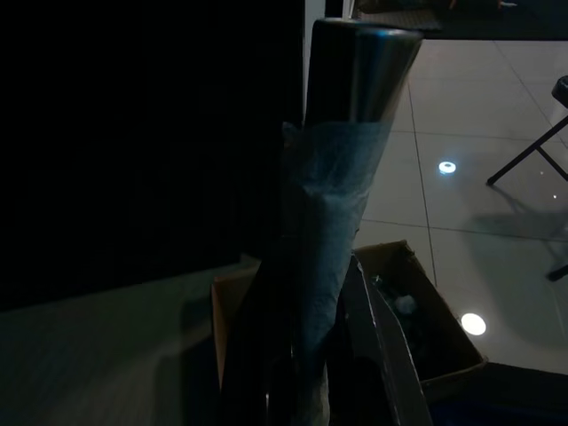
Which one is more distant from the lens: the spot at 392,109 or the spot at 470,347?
The spot at 470,347
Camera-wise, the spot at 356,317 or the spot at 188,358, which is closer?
The spot at 356,317
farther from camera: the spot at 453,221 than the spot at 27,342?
Yes
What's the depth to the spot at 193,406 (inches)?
29.7 inches
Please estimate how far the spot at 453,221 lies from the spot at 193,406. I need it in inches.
34.1 inches
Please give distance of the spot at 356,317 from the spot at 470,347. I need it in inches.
26.6 inches
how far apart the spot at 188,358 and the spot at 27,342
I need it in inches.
15.4 inches
